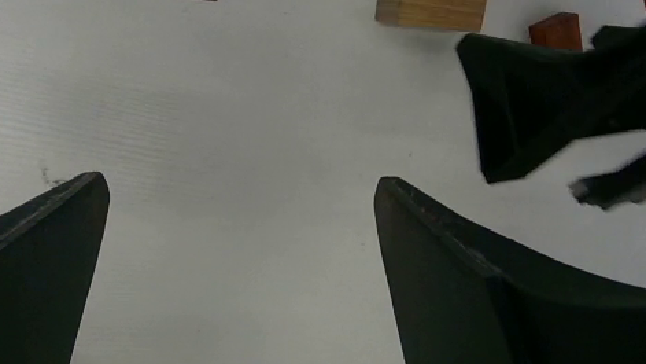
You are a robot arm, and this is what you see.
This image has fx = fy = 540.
1. Suppose the picture were reflected as in a mirror. Where would the gripper sit relative to the reddish-brown cube at column 557, row 32, left or right?
right
2. Is the pixel column number of the reddish-brown cube at column 557, row 32 higher than that of the image's centre column?
yes
